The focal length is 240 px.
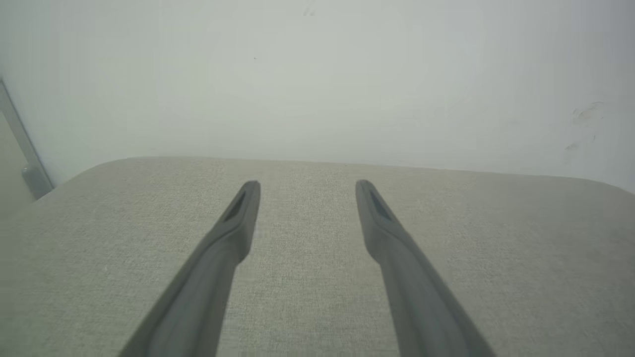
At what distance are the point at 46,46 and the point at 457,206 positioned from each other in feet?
2.899

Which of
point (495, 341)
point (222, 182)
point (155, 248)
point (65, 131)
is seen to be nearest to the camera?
point (495, 341)

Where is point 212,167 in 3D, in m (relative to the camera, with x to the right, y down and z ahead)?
(-0.181, 0.000, 0.424)

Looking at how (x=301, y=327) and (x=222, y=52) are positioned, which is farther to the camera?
(x=222, y=52)

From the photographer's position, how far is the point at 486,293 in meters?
0.228

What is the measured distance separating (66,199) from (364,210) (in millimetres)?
438

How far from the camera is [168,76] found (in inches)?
21.32

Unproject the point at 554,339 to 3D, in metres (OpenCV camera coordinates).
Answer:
(0.204, 0.148, 0.193)

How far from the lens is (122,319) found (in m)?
0.188

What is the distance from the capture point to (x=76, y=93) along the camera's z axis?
0.557m

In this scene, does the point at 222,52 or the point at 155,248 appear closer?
the point at 155,248

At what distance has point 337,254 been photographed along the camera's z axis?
260 millimetres

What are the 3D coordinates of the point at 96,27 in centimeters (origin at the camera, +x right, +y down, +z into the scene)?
(-46.2, -29.6, 49.2)

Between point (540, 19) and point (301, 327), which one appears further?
point (540, 19)

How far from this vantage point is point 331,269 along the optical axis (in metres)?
0.242

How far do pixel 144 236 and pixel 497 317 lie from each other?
36.3cm

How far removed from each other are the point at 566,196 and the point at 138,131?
0.914m

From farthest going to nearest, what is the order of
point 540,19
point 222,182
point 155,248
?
point 540,19, point 222,182, point 155,248

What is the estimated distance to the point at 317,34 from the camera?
1.663 feet

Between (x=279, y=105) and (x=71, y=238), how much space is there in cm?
43.1

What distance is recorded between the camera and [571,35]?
1.675 ft

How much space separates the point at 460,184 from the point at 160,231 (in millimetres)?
448

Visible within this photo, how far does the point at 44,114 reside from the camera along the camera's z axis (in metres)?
0.581
